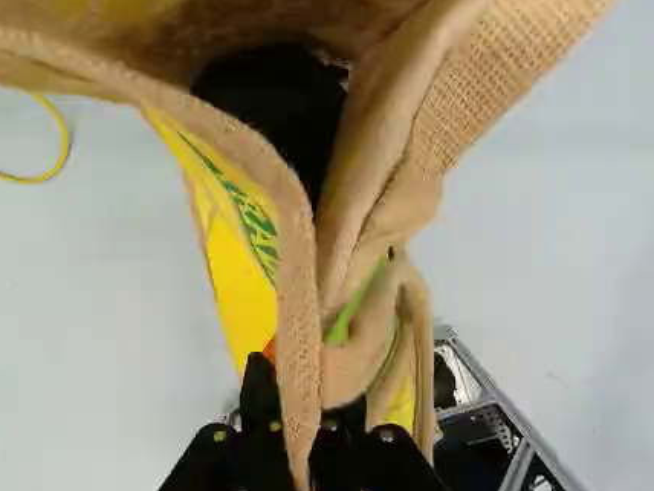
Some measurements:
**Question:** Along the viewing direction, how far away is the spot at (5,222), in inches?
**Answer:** Roughly 29.6 inches from the viewpoint.

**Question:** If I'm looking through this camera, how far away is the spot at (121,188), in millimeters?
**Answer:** Around 752 millimeters.

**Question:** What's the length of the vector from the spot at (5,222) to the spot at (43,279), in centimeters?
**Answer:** I get 14.3 centimeters.

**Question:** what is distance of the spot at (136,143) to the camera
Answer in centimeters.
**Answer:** Its depth is about 73.6 centimeters.

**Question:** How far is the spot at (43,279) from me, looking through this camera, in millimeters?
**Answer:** Approximately 782 millimeters.

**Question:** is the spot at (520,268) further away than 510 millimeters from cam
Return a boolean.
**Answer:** true

